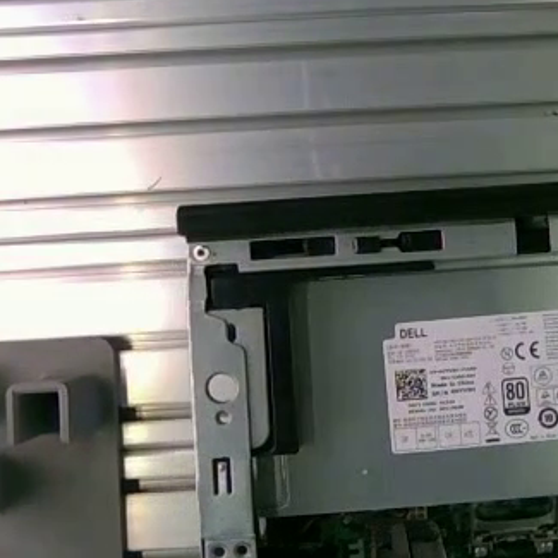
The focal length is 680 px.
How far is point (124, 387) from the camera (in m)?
0.377
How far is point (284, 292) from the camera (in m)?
0.213
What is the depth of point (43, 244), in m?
0.379
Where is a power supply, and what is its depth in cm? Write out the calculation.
Location: (471, 392)
Endpoints: (450, 261), (467, 499)
Size in pixels = √((467 − 450)² + (499 − 261)²) = 239 px
True size ≈ 7.9 cm
Depth = focal length × true size / size in pixels = 680 × 7.9 / 239 = 22.5 cm
